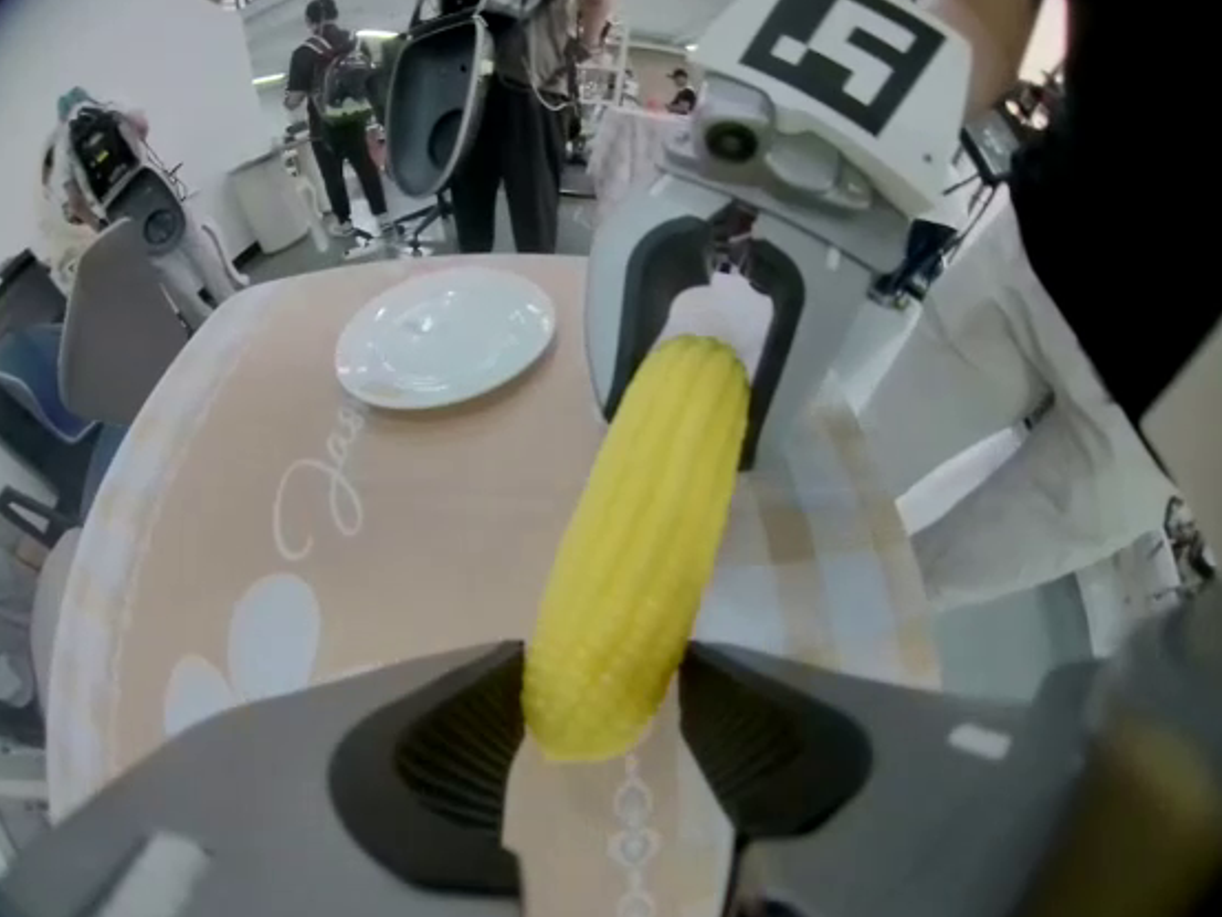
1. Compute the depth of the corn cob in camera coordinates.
0.10 m
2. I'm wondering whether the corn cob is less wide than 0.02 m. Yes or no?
no
